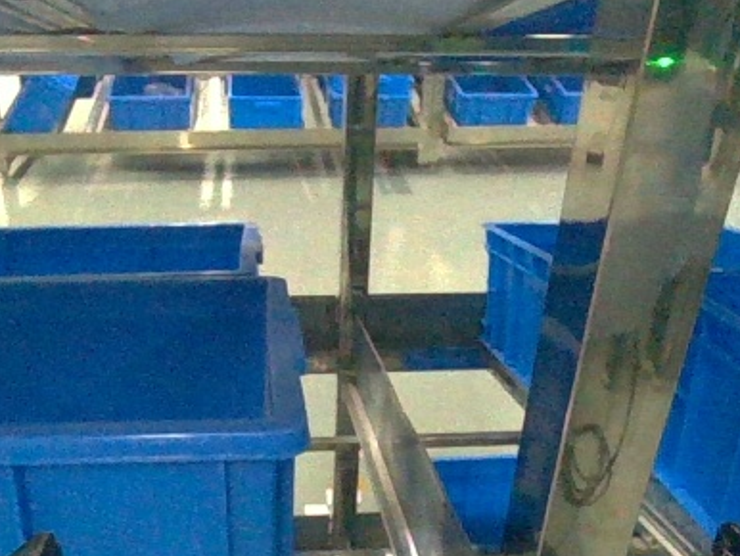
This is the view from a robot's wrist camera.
**Question:** As seen in the photo, which lies farther from the camera: the point at 16,0 or the point at 670,244?
1. the point at 16,0 2. the point at 670,244
**Answer:** 1

**Question:** Out of the point at 562,298 and the point at 616,144, which is closer in?
1. the point at 616,144 2. the point at 562,298
**Answer:** 1

**Question:** what's the gap in depth from the point at 625,158 to the point at 370,340
1. 734 millimetres 2. 1364 millimetres
**Answer:** 1

**Question:** From this vantage point, how far off is the point at 719,39?
1. 229 millimetres 2. 131 millimetres
**Answer:** 1

**Question:** The point at 562,298 and the point at 370,340: distance?
1. 173 millimetres 2. 1415 millimetres 3. 349 millimetres 4. 702 millimetres
**Answer:** 4

